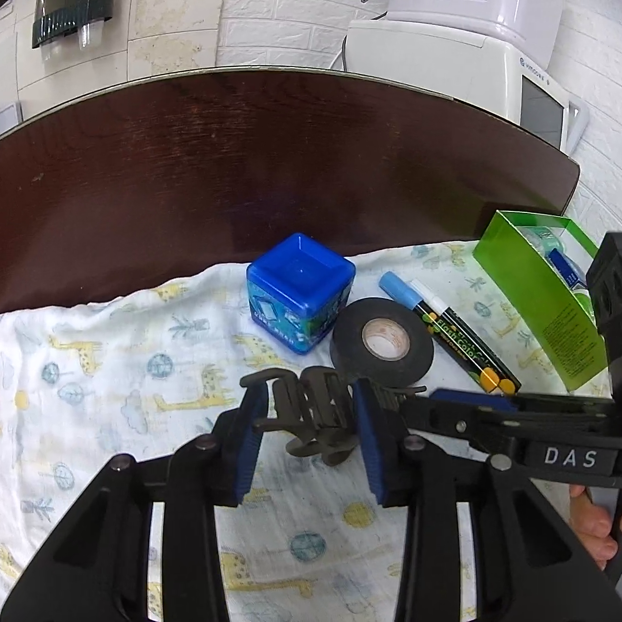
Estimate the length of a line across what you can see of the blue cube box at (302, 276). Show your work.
Actual span: about 6.9 cm
Opposite edges: (269, 333), (321, 244)
Apparent span = sqrt((321 - 269)^2 + (333 - 244)^2) = 103 px
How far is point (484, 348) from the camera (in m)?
0.212
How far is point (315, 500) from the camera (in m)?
0.144
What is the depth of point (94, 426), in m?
0.145
